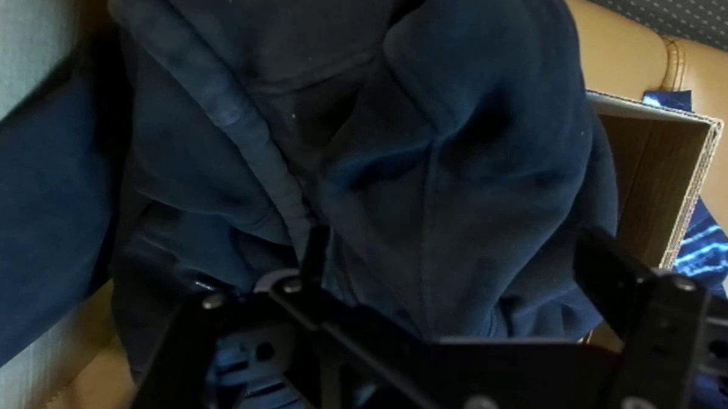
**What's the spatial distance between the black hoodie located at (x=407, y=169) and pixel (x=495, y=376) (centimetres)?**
Roughly 14.3 centimetres.

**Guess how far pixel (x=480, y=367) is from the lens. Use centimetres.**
It's roughly 8.8 centimetres from the lens.

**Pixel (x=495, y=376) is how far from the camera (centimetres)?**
The camera is 8.6 centimetres from pixel (x=495, y=376).

